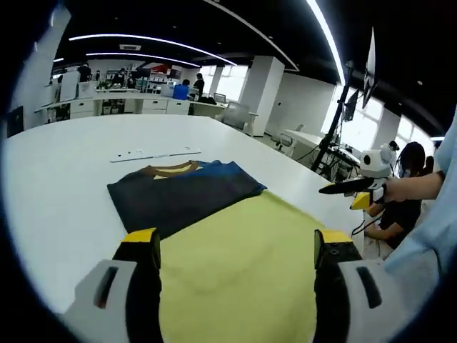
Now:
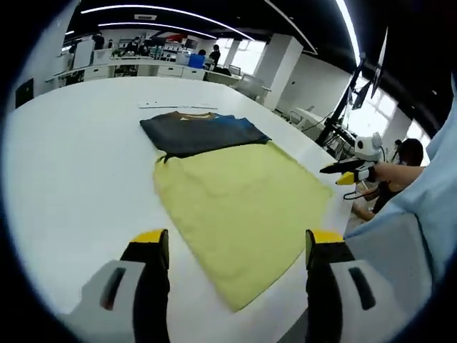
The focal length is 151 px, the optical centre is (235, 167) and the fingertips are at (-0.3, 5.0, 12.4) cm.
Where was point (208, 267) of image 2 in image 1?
out of view
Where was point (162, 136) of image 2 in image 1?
[131, 210]
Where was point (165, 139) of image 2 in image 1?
[134, 215]
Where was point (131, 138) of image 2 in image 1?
[97, 206]
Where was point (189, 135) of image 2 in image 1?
[163, 204]
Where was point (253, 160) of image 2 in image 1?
[248, 223]
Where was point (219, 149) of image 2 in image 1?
[202, 221]
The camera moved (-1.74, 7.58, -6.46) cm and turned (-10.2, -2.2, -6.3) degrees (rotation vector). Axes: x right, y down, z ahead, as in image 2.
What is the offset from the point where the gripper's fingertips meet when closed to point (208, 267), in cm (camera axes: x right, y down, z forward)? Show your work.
Match in image 1: out of view, so can't triangulate
Estimated depth ≈ 13.2 cm
Right of the camera ≈ -2.9 cm
Down from the camera ≈ 10.5 cm
Offset = (right, down, depth) - fingertips = (-2.9, 10.5, 13.2) - (-0.3, 5.0, 12.4) = (-2.6, 5.5, 0.8) cm
Is that point where the fingertips would close? no
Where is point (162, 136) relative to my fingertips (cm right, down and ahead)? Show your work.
Match in image 1: (131, 210)
Lens distortion: too large to triangulate
Estimated depth ≈ 26.8 cm
Right of the camera ≈ -14.5 cm
Down from the camera ≈ -6.1 cm
Offset = (right, down, depth) - fingertips = (-14.5, -6.1, 26.8) - (-0.3, 5.0, 12.4) = (-14.2, -11.1, 14.4) cm
Is that point where the fingertips would close? no
